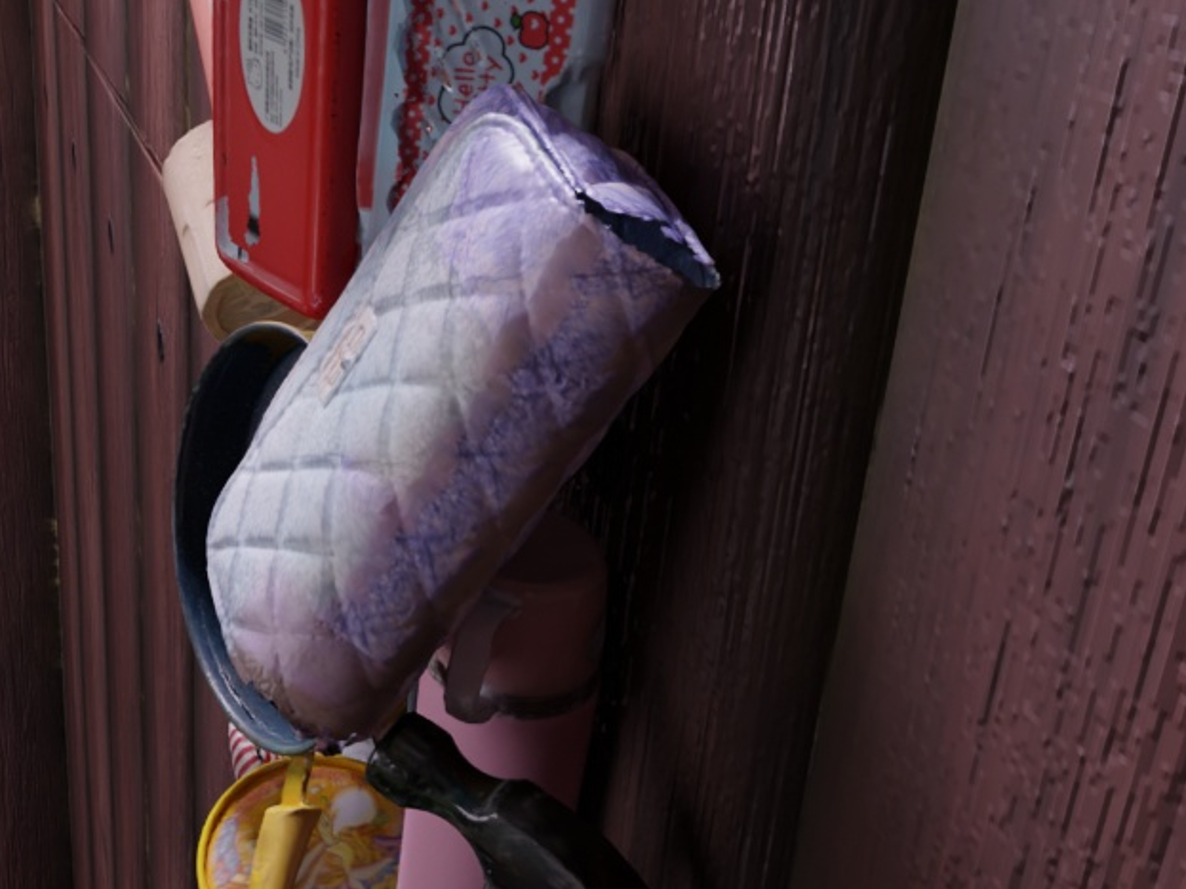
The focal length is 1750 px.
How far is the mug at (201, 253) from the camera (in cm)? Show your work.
Opposite edges: (198, 125), (305, 332)
True size ≈ 13.2 cm
Apparent size = √((305 - 198)² + (332 - 125)²) = 233 px
Depth = focal length · true size / apparent size = 1750 · 13.2 / 233 = 99.1 cm
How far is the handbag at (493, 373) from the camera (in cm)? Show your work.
Opposite edges: (629, 157), (239, 674)
True size ≈ 20.8 cm
Apparent size = √((629 - 239)² + (674 - 157)²) = 648 px
Depth = focal length · true size / apparent size = 1750 · 20.8 / 648 = 56.2 cm
